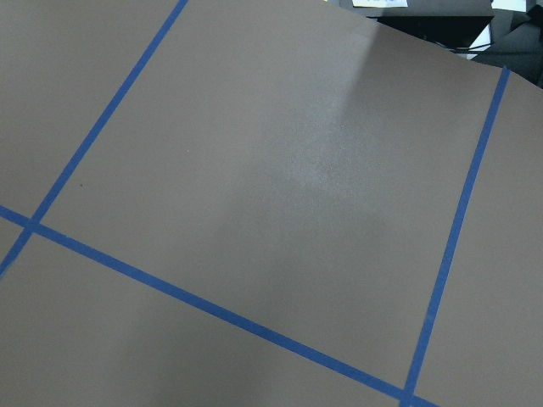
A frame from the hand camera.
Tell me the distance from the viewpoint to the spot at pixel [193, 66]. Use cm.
It's roughly 46.4cm from the lens.
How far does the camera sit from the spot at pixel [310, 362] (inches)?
About 14.8in.
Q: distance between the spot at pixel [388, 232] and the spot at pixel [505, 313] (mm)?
roughly 144mm
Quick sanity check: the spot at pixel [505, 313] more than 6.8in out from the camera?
Yes.
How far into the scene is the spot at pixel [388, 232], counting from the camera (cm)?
That's 42.1cm.
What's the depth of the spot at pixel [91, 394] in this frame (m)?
I'd estimate 0.355m.
